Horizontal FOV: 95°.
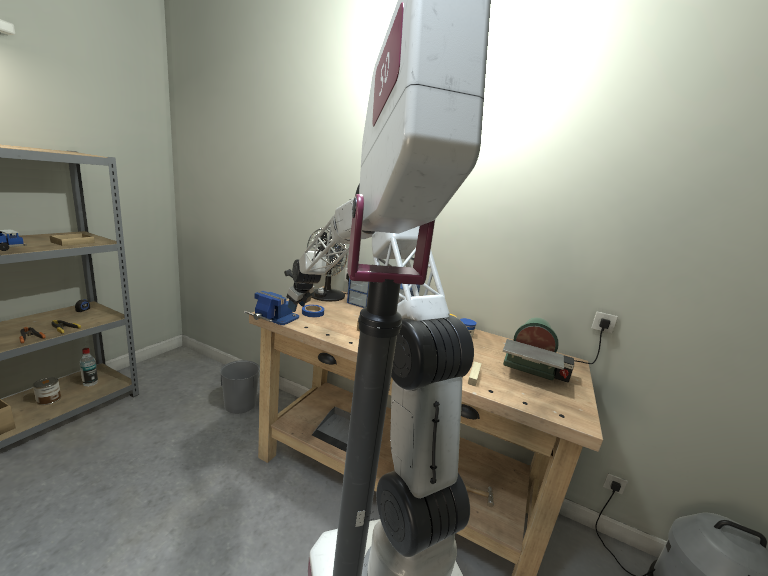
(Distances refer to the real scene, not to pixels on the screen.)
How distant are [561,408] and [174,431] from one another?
6.856 ft

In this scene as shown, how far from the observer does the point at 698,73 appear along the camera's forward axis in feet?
4.176

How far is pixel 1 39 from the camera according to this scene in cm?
169.8

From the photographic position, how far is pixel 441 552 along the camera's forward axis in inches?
28.84

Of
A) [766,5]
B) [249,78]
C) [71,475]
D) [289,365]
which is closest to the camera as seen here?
[766,5]

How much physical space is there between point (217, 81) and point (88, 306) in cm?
163.3

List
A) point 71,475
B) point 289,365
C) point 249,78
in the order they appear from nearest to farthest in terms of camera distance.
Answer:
point 71,475, point 249,78, point 289,365

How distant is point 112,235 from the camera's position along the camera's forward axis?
2.333 m

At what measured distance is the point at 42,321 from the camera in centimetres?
198.5

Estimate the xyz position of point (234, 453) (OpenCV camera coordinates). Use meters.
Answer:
(-0.843, 0.933, 1.973)

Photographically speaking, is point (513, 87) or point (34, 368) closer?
point (513, 87)

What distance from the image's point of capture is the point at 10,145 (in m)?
1.801

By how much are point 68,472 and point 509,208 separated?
251.2 cm

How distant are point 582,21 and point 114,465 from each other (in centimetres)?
296.2

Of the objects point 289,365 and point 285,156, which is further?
point 289,365

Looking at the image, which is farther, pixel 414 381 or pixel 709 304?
pixel 709 304

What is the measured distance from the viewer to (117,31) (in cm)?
209.7

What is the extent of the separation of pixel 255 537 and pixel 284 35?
100.33 inches

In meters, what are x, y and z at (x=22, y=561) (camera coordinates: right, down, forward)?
(-1.396, 1.057, 1.352)

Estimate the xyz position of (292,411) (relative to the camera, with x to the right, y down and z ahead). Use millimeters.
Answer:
(-523, 706, 2000)

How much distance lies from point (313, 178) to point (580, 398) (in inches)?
68.89

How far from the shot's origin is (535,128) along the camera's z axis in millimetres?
1532

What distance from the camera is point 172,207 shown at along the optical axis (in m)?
2.653
